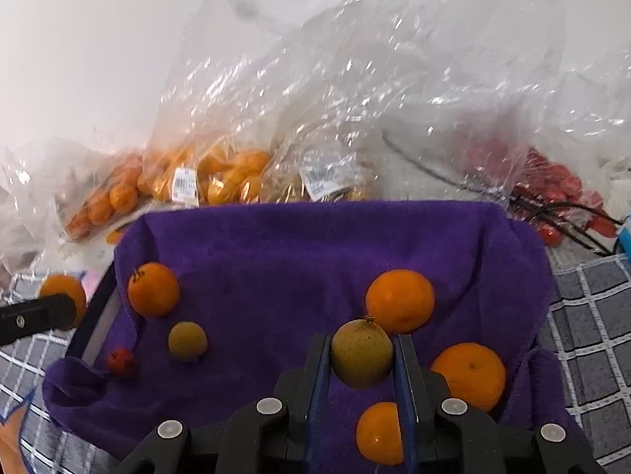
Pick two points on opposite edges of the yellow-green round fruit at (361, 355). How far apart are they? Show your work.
Physical span ≈ 2.4 cm
Edge pixels: (350, 321), (372, 386)
Apparent span = sqrt((372 - 350)^2 + (386 - 321)^2) = 69 px
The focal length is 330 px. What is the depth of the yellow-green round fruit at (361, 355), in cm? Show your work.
Distance = focal length * physical span / apparent span = 330 * 2.4 / 69 = 11.5 cm
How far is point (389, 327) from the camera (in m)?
0.191
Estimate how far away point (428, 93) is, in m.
0.201
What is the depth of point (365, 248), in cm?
24.6
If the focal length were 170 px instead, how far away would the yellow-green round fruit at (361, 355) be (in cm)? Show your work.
Distance = focal length * physical span / apparent span = 170 * 2.4 / 69 = 5.9 cm
